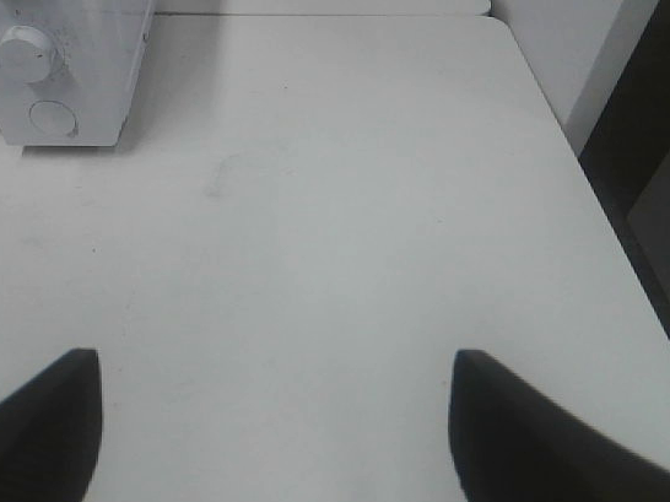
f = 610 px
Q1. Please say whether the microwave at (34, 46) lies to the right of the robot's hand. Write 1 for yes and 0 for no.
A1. 0

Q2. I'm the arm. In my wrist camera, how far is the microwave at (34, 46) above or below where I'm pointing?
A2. 3.9 centimetres up

